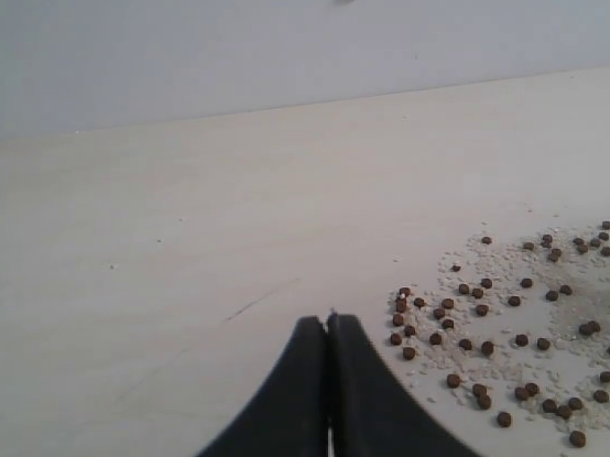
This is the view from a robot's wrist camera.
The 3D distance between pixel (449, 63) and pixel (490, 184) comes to 25 cm.
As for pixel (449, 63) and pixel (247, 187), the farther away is pixel (449, 63).
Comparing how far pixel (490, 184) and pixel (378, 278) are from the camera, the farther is pixel (490, 184).
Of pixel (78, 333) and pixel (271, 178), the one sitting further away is pixel (271, 178).
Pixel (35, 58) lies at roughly 62 cm from the camera.
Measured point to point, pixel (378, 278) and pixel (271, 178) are 18 cm apart.
